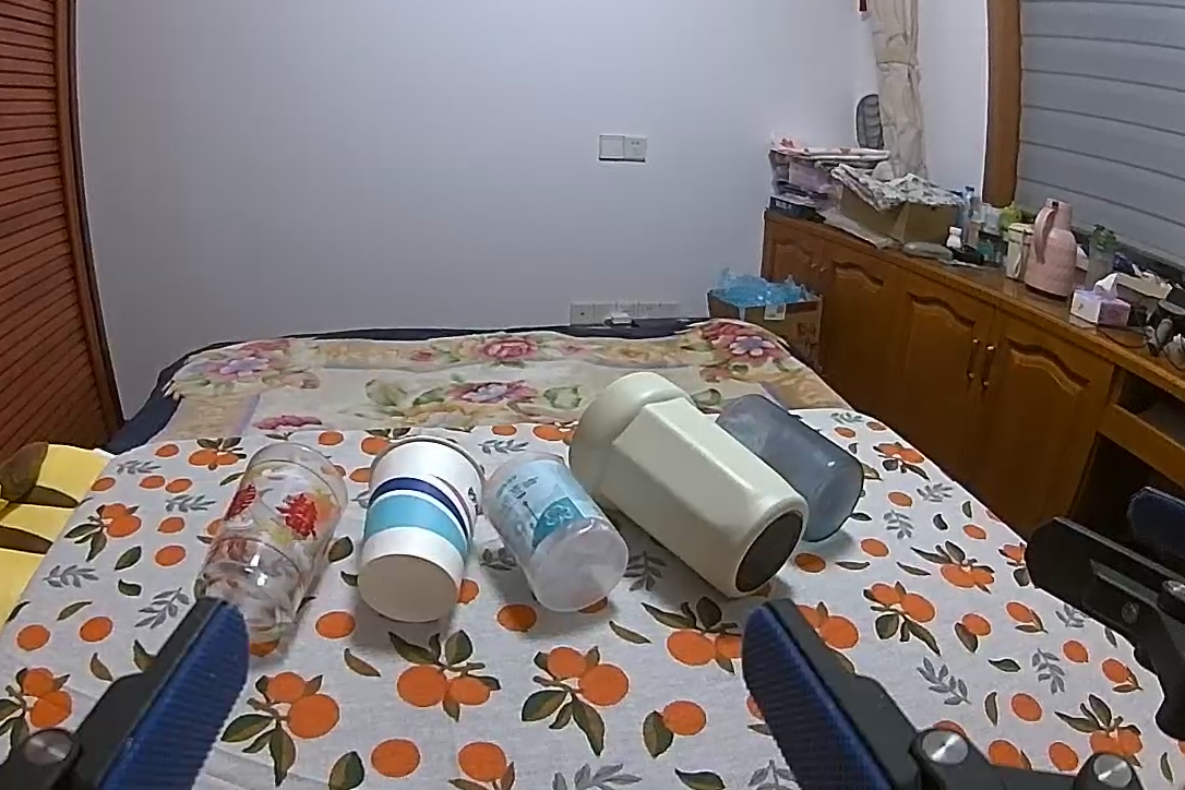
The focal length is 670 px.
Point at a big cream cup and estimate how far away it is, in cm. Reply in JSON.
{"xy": [684, 500], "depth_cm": 34.7}
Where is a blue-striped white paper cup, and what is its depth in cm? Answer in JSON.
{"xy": [419, 527], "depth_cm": 32.8}
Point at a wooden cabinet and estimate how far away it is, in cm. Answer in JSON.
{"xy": [995, 374], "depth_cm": 129.2}
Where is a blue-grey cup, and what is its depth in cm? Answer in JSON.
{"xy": [799, 462], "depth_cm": 39.2}
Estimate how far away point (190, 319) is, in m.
2.17
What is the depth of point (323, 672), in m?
0.30
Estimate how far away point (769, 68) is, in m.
2.09
